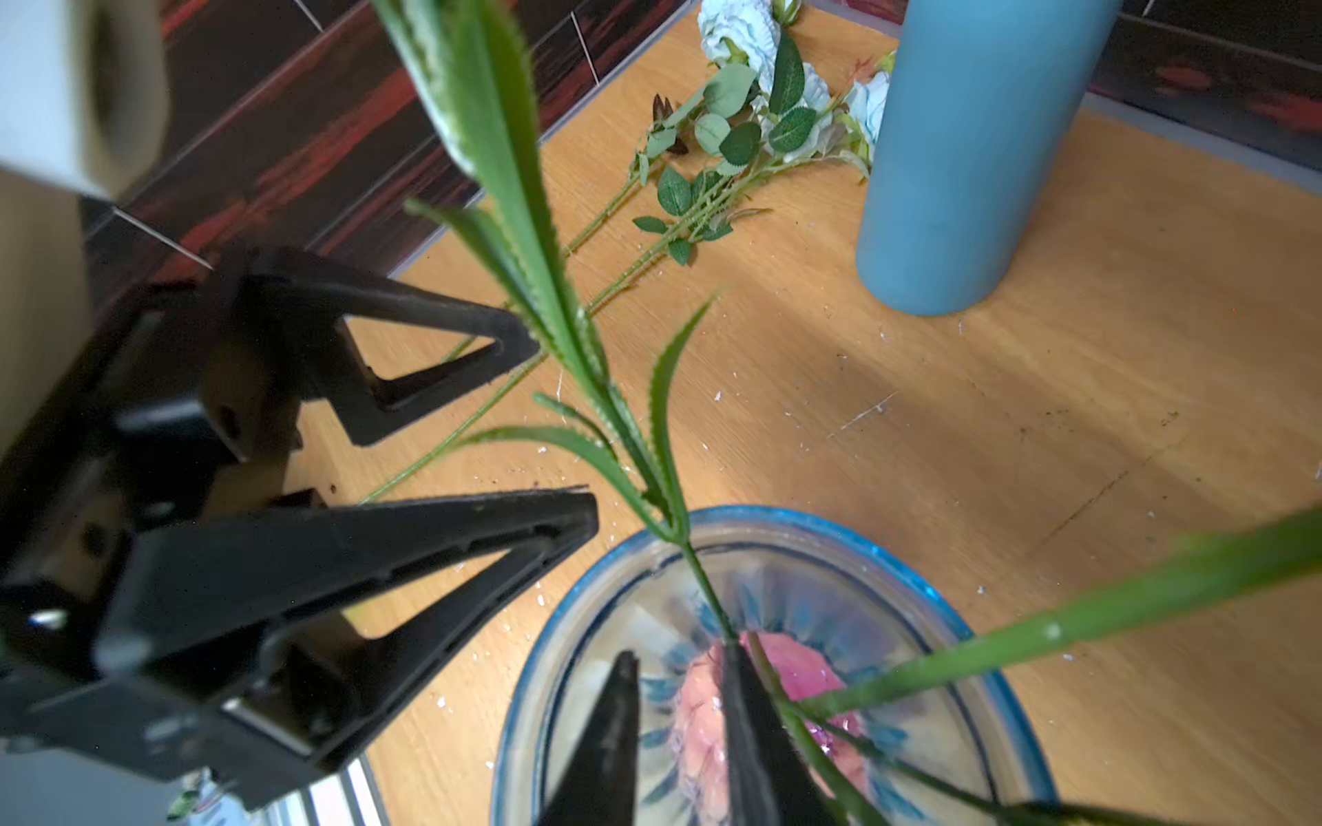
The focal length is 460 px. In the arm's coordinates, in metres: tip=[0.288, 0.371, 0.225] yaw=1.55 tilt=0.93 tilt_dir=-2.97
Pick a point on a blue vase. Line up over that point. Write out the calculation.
Blue vase: pixel (993, 67)
Spot straight below the gripper: (757, 653)
Offset right in the image: about 0.131 m
Offset up in the image: about 0.217 m
Image right, in the arm's axes = (cos(yaw), sin(yaw)) = (cos(1.55), sin(1.55)) = (0.021, 1.000)
Image up, in the arm's axes = (-sin(yaw), cos(yaw)) = (-1.000, 0.021)
Move = offset right * image right + offset up * image up = 0.131 * (0.021, 1.000) + 0.217 * (-1.000, 0.021) = (-0.214, 0.136) m
Target = tip + move = (0.288, 0.371) + (-0.214, 0.136) = (0.074, 0.507) m
Length of the move = sqrt((-0.214)^2 + 0.136^2) = 0.254 m
Lined up before the move (within 0.02 m)? 0.254 >= 0.02, so no
